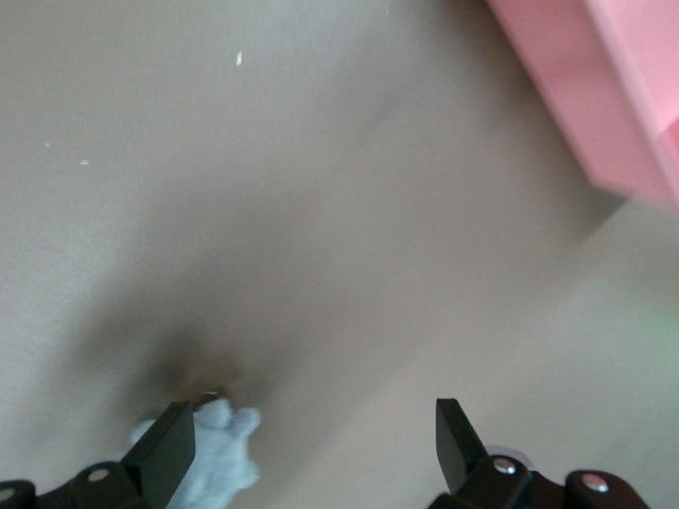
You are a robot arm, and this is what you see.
How far is the spot at (240,397) from where the picture was taken? -> 38.3 centimeters.
How far away does the spot at (299,479) sit from the point where this was shot? -> 43.3 centimeters.
Could you figure out which of the spot at (349,207) and the spot at (570,290) is farther away? -> The spot at (570,290).
How far does the spot at (475,122) lie from the point of view of this shot? -> 33.8 centimeters.
Determine whether the spot at (24,353) is located at a distance greater than 48 centimeters from the camera. -> No.
Estimate how far from the lens the spot at (623,95) is. -> 25.7 centimeters.
